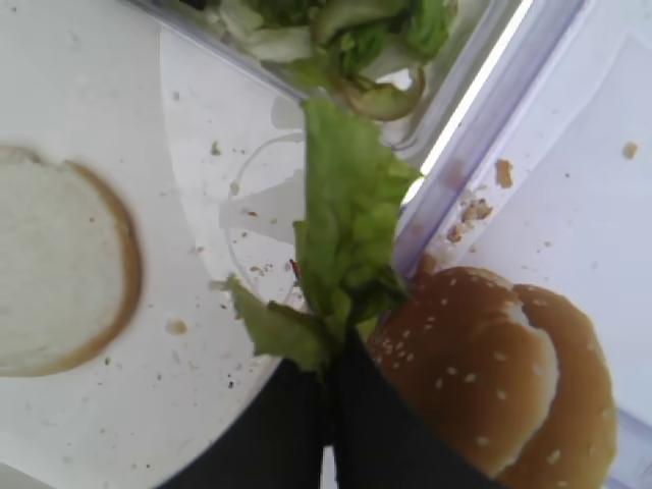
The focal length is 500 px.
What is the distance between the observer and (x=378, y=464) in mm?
66

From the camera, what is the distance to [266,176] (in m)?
0.198

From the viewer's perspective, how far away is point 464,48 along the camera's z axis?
0.607ft

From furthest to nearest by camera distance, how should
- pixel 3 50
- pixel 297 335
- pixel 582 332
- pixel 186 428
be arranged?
pixel 186 428, pixel 3 50, pixel 582 332, pixel 297 335

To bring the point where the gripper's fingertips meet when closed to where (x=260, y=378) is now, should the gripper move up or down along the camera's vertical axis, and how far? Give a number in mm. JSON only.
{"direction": "down", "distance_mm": 32}

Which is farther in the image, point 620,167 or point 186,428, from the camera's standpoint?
point 186,428

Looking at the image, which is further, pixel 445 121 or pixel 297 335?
pixel 445 121

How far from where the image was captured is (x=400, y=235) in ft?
0.667

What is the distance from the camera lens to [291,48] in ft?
0.542

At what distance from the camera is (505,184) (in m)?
0.199

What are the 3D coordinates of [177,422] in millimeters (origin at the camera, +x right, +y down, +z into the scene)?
(-67, 85, 222)

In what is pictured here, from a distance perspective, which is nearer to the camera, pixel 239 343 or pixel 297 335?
pixel 297 335

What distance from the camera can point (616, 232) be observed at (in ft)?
0.665

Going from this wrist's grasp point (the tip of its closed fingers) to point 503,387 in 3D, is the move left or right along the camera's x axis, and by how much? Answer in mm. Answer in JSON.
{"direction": "right", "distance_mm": 43}

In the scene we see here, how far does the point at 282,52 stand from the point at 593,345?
0.434ft

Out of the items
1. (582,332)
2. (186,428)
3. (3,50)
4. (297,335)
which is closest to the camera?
(297,335)

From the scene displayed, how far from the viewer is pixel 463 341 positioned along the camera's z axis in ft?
0.431

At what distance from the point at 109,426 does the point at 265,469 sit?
0.189 meters

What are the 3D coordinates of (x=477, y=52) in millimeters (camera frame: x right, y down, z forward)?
(55, -66, 186)

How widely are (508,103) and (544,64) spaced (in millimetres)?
19

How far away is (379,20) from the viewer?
15.6 cm

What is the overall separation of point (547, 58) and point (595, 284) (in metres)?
0.093

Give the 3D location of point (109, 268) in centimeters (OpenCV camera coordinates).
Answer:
(-8.4, 1.5, 19.2)

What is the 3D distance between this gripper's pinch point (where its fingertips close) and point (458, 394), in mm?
34

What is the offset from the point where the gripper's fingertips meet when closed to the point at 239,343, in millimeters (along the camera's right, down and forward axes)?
(-38, 16, 94)

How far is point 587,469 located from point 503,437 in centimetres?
3.2

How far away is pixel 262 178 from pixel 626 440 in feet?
0.646
